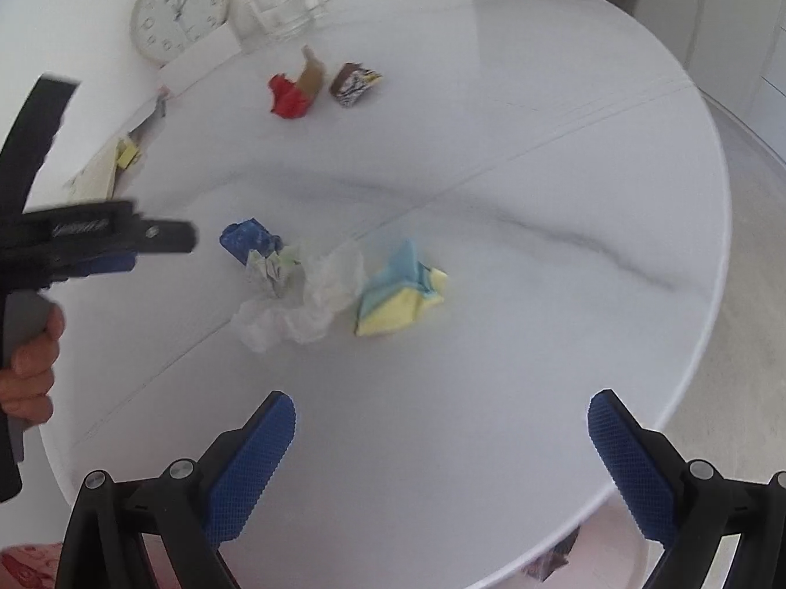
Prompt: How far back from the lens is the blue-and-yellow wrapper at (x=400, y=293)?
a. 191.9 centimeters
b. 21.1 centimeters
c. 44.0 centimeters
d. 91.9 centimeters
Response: b. 21.1 centimeters

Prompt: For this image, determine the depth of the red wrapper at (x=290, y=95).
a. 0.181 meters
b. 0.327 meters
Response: b. 0.327 meters

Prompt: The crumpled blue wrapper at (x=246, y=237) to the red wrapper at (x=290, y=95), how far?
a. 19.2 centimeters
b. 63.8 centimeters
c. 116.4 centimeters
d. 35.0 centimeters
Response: a. 19.2 centimeters

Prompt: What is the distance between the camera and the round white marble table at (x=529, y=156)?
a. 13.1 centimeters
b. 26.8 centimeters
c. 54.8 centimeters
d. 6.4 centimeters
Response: b. 26.8 centimeters

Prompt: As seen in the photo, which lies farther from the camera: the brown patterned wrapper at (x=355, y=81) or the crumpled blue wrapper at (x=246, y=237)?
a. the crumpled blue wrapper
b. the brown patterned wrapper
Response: b. the brown patterned wrapper

